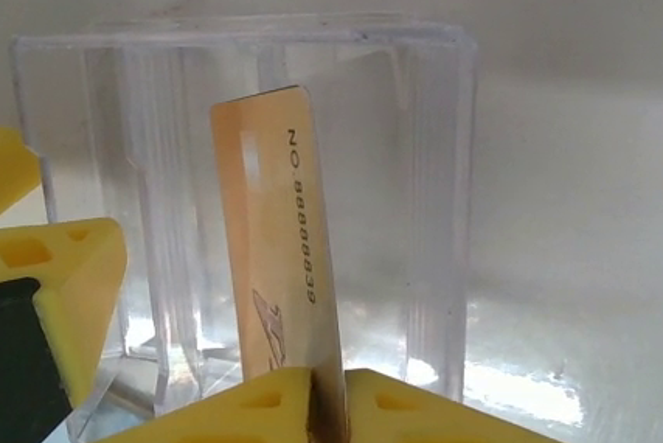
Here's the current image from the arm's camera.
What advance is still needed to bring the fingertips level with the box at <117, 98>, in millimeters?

101 millimeters.

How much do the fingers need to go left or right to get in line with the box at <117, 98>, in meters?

Should be 0.063 meters left.

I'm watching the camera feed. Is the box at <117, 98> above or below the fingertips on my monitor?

The box at <117, 98> appears above the fingertips in the frame.

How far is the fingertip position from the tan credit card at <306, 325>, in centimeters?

Distance is 1.2 centimeters.

